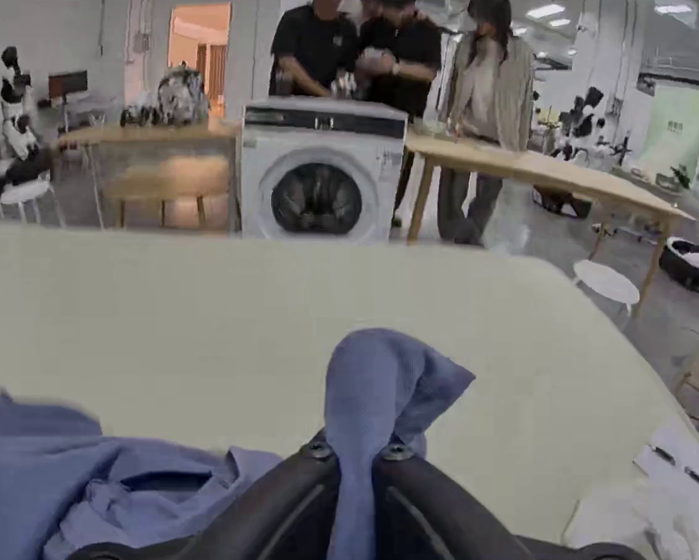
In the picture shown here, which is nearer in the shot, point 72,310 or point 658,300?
point 72,310

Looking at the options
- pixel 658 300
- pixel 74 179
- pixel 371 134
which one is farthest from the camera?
pixel 74 179

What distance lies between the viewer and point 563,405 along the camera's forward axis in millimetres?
431

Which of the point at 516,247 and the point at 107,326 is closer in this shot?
the point at 107,326

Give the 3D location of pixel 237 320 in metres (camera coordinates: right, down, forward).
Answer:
(-0.178, 0.064, 0.535)

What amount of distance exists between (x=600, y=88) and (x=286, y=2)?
5.678 metres

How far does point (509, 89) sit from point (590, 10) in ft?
18.278

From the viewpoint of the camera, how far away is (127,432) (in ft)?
1.078

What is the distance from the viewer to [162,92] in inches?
49.68

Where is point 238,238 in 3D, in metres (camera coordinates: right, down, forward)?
(-0.265, -0.098, 0.801)

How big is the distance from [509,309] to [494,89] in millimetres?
1478

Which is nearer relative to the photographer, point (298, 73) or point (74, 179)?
point (298, 73)

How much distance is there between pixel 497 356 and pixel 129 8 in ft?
21.648

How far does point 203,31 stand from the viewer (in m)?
4.713

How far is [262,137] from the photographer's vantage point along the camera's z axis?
1.162 m

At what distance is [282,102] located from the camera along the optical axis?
3.736 ft

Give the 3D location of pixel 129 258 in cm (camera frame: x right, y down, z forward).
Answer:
(-47.4, -4.5, 65.8)

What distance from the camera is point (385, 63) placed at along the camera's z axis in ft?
4.966

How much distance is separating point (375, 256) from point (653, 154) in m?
4.890

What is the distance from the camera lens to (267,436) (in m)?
0.362

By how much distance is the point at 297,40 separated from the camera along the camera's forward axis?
149.9 centimetres

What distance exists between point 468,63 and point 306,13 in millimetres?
888

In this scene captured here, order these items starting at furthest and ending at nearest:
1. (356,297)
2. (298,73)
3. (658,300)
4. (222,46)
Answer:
1. (222,46)
2. (658,300)
3. (298,73)
4. (356,297)
